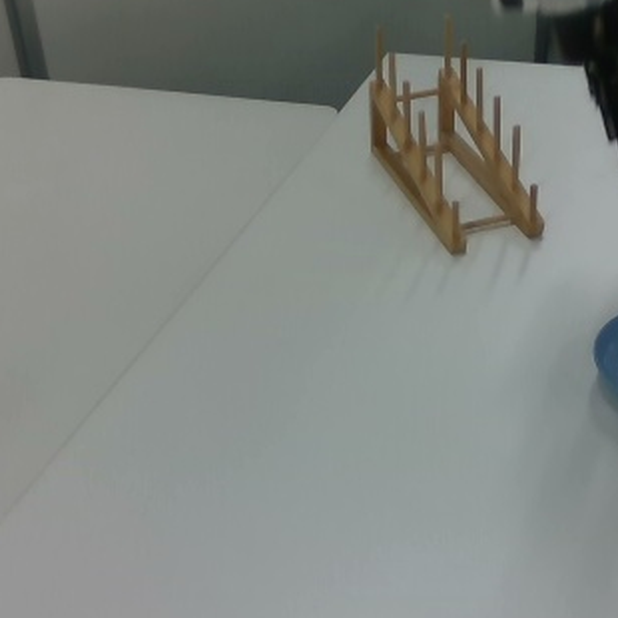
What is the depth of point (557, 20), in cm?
112.5
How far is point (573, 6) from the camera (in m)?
1.096
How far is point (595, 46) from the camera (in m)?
1.118
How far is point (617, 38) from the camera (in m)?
1.114
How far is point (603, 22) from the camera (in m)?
1.106
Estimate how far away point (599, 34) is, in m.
1.111
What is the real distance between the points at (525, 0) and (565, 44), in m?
0.056
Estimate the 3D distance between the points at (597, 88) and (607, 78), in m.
0.021
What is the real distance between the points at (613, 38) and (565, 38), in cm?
4.4
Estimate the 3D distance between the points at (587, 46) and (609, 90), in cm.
4.9
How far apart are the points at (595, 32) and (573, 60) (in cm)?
3.5
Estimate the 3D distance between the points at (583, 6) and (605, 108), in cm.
9.8
